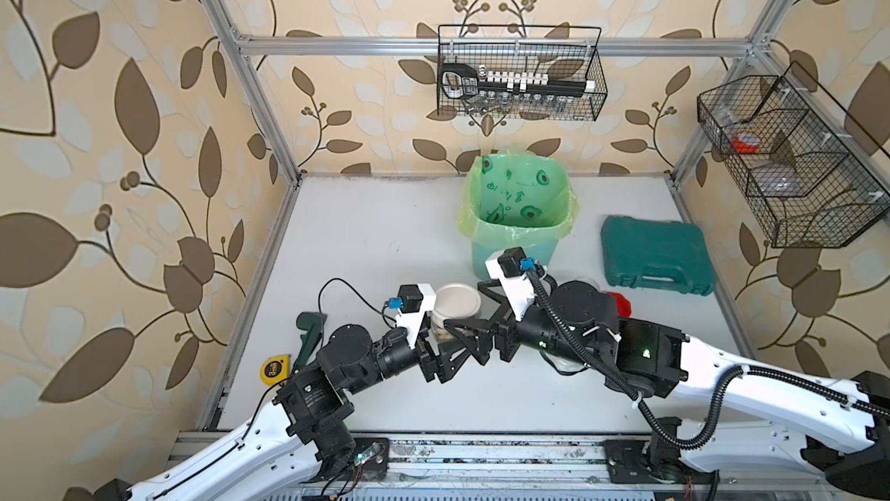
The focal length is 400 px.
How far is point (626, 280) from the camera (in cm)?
95.3
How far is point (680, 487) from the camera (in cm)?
73.9
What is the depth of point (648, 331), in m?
0.492
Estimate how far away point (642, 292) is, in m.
0.977
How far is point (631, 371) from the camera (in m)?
0.467
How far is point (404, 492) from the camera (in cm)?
72.3
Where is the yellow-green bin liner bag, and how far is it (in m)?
(512, 201), 1.003 m
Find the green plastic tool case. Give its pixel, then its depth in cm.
(663, 254), 98.3 cm
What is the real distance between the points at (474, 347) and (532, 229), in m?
0.296
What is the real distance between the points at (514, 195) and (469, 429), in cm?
52.1
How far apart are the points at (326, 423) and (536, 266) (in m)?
0.348
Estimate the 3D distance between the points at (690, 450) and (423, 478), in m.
0.453
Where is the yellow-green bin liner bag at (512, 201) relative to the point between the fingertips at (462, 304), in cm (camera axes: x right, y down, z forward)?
12.5, -17.1, 38.7
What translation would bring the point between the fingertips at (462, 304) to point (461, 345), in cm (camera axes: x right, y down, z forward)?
-0.2, 5.3, -2.7
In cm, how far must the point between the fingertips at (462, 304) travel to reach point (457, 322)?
6.2
